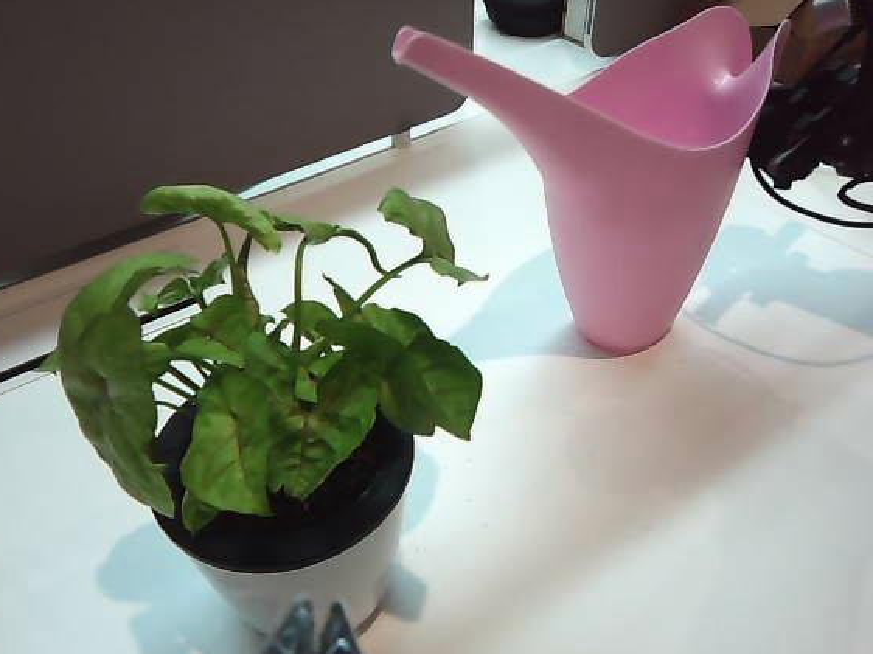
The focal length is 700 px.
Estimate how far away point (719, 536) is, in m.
0.445
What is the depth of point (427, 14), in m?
0.768
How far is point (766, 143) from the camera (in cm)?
48.3
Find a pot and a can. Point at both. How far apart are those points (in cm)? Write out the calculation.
Pot: pixel (291, 569), depth ≈ 30.8 cm
Can: pixel (640, 204), depth ≈ 42.6 cm
Gap in the image plane ≈ 26.7 cm
Depth gap = 42.6 - 30.8 = 11.8 cm
Distance = √(gap in the image plane² + depth gap²) = √(26.7² + 11.8²) = 29.2 cm
